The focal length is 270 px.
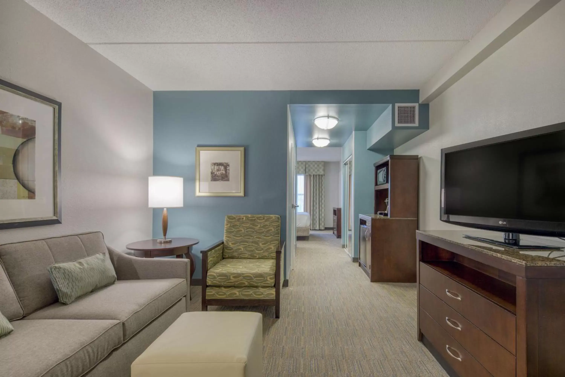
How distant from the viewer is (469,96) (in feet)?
7.96

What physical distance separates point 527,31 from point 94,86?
3.45 m

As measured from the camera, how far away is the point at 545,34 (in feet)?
5.41

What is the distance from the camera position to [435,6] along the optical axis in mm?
1858

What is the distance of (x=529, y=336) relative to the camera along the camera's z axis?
1.12 m

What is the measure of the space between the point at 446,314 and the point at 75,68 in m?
3.40

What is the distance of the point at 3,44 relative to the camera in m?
1.71

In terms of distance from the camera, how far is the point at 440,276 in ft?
5.88

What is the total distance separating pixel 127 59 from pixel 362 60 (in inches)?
90.5

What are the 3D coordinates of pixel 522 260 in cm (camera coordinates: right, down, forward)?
(102, 31, 113)

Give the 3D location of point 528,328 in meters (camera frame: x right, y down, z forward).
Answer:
(1.04, 0.59, 1.12)

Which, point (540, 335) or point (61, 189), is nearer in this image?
point (540, 335)

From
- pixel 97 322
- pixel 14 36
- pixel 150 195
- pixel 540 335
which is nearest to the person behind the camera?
pixel 540 335

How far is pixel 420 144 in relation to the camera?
3494 millimetres

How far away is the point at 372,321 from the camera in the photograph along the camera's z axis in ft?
7.98

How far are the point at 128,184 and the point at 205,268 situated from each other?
1.35 metres

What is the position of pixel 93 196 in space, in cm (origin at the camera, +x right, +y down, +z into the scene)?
(-172, 7, 241)

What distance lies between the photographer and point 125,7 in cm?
189

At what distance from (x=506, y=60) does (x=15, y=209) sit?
362 cm

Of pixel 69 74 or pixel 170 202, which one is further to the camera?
pixel 170 202

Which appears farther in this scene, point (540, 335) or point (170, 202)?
point (170, 202)

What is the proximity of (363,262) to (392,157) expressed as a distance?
166 centimetres

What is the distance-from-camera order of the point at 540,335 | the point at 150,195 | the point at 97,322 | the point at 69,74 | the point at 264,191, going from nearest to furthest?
the point at 540,335 → the point at 97,322 → the point at 69,74 → the point at 150,195 → the point at 264,191
